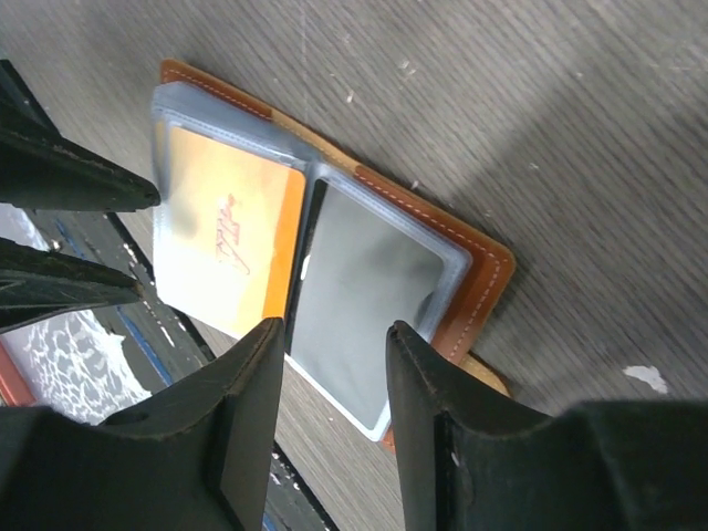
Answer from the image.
Question: How far off is the point at (x=607, y=122) from whoever took this picture?
Answer: 111 millimetres.

Question: Can you estimate how far the point at (x=549, y=281) is from the point at (x=346, y=238)?
Answer: 63 millimetres.

Question: Which is nearer in depth, the point at (x=453, y=341) or the point at (x=277, y=268)?
Answer: The point at (x=453, y=341).

Question: Which object has the greater depth, the point at (x=346, y=238) or the point at (x=549, y=281)?
Answer: The point at (x=346, y=238).

Question: Work out how far the point at (x=241, y=273) is from the camera's viewpoint.
Answer: 189 millimetres.

